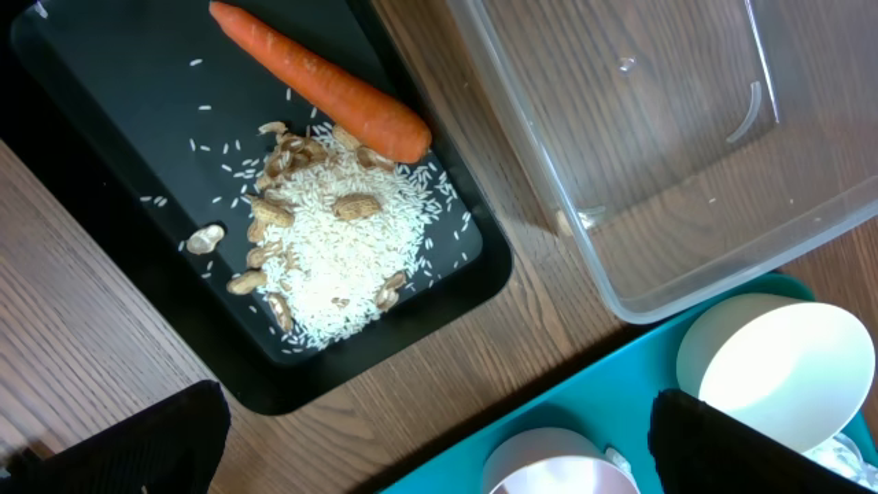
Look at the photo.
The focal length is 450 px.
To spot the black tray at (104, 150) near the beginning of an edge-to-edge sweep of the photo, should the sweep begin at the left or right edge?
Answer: left
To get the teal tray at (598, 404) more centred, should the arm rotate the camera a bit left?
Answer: no
